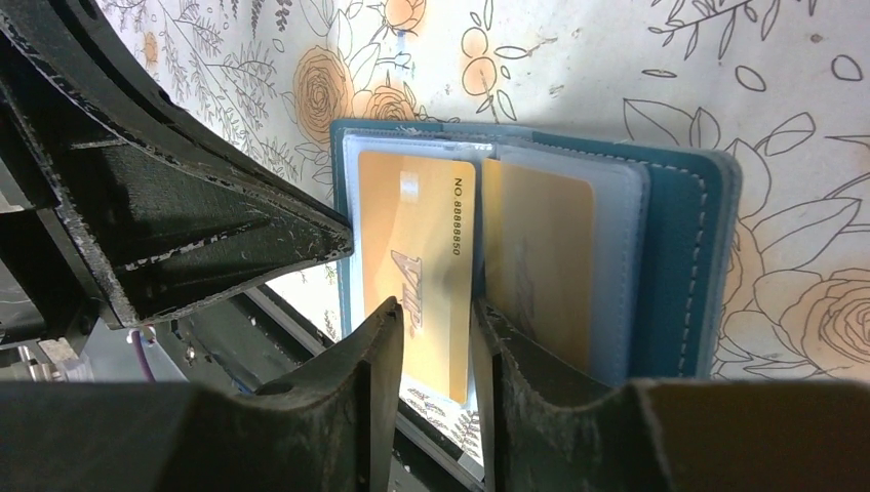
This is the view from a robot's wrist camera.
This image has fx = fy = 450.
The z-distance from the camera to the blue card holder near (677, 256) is 93 mm.
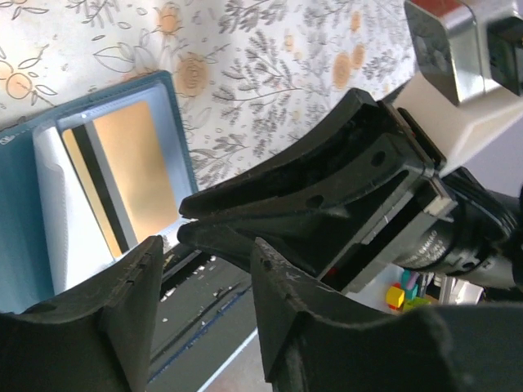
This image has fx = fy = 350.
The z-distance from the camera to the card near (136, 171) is 217 mm.
